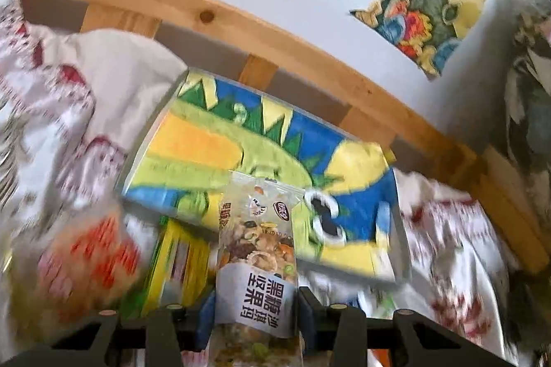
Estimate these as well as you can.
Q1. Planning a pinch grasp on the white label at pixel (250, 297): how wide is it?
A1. The estimated width of the white label at pixel (250, 297) is 3.5 centimeters.

